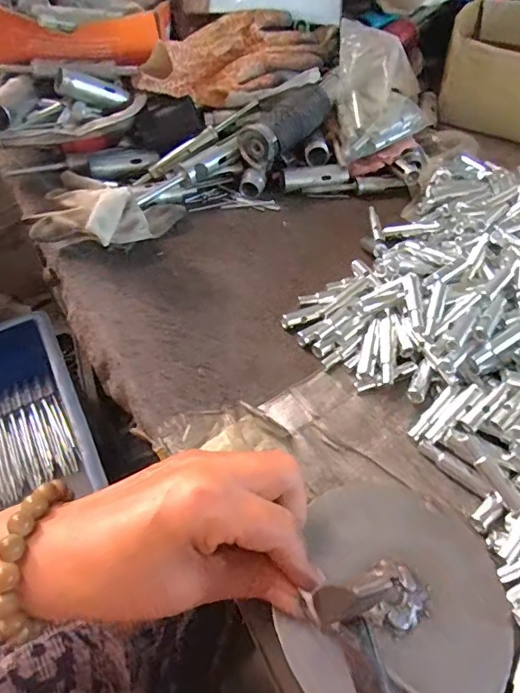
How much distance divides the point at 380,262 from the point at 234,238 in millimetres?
137

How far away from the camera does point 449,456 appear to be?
0.343m

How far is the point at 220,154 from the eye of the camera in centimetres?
49.4

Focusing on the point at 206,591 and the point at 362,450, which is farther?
the point at 362,450

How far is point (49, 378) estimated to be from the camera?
67.6 cm

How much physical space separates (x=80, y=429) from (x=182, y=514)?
20.36 inches

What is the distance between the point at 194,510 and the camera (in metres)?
0.243

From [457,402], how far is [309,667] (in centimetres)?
18.5

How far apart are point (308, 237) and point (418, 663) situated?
0.346 m

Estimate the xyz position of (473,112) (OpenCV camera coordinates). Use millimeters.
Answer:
(247, -270, 566)

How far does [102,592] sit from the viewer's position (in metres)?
0.247

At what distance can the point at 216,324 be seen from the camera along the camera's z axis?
1.353 feet

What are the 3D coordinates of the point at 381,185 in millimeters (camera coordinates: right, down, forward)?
(129, -171, 527)

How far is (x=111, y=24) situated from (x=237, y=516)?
0.478 metres

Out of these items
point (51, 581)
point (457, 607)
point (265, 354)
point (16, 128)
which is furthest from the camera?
point (16, 128)

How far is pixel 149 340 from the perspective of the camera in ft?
1.294

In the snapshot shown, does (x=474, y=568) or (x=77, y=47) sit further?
(x=77, y=47)

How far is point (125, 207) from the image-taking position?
1.412 ft

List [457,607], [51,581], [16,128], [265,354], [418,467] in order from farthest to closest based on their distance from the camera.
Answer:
[16,128]
[265,354]
[418,467]
[457,607]
[51,581]

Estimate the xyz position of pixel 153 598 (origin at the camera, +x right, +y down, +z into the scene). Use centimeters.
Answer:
(-5.0, 11.8, 25.2)

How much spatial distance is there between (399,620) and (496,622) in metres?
0.057

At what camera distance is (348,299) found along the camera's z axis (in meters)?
0.412

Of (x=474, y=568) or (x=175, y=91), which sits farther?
(x=175, y=91)
